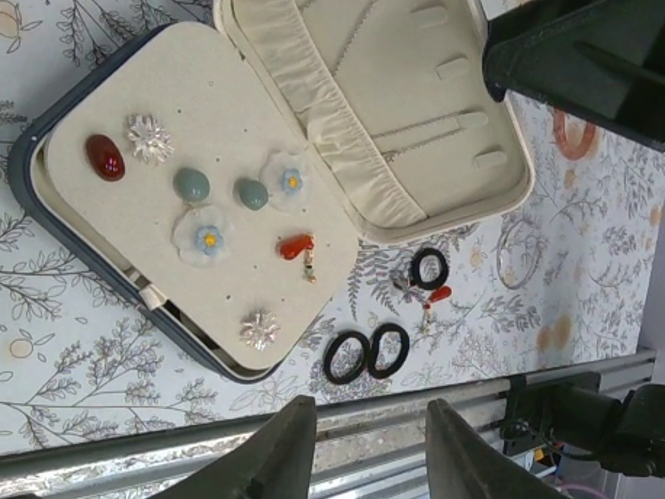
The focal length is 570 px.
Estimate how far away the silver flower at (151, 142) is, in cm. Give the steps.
Actual size ~ 2.0 cm
Opposite edges: (142, 115), (158, 163)
Apparent size = sqrt((158 - 142)**2 + (163 - 115)**2) = 51 px
Depth = focal length * actual size / apparent size = 570 * 2.0 / 51 = 22.4 cm
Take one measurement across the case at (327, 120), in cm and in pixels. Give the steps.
Actual size ~ 19.4 cm
Opposite edges: (101, 274), (482, 16)
Apparent size = sqrt((482 - 101)**2 + (274 - 16)**2) = 460 px
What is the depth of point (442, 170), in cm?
29.9
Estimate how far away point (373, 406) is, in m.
0.42
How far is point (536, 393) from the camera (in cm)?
58.1
